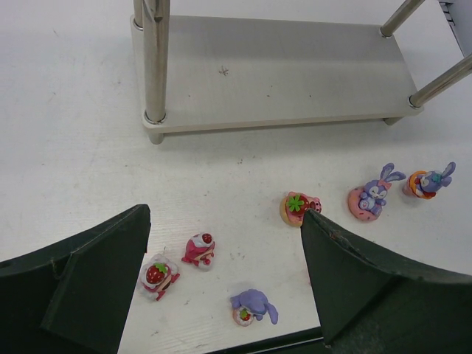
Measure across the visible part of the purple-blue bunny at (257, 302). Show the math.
Physical span: about 2.8 cm
Edges: (252, 313), (262, 292)
Apparent span = sqrt((262 - 252)^2 + (313 - 292)^2) = 23 px
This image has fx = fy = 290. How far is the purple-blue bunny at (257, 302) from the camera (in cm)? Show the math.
Distance from the camera = focal length * physical span / apparent span = 290 * 2.8 / 23 = 35.3 cm
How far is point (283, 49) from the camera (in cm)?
48.9
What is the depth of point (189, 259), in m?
0.391
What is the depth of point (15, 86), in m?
0.425
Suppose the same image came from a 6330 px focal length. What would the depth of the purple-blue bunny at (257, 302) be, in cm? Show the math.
Distance from the camera = focal length * physical span / apparent span = 6330 * 2.8 / 23 = 770.6 cm
